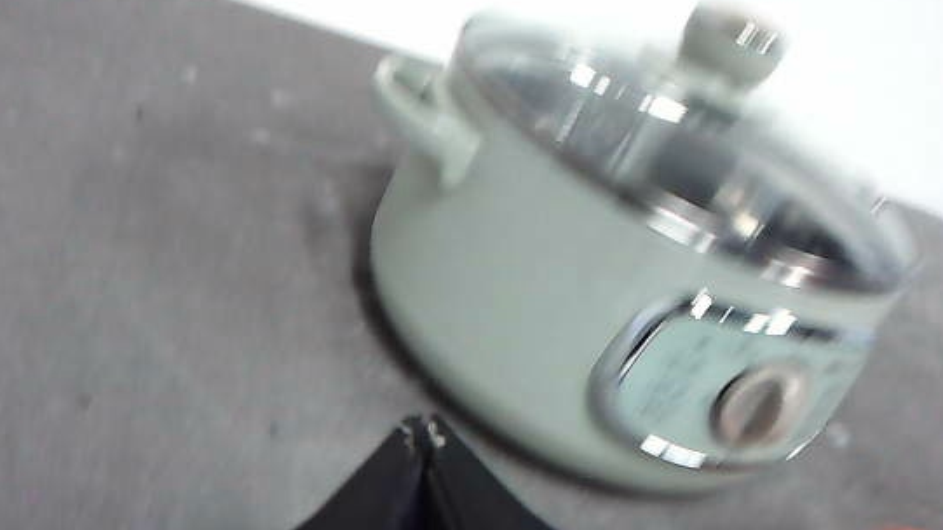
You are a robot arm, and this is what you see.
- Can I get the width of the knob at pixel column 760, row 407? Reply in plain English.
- 0.037 m wide.
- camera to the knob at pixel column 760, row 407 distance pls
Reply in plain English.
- Somewhere near 0.311 m.
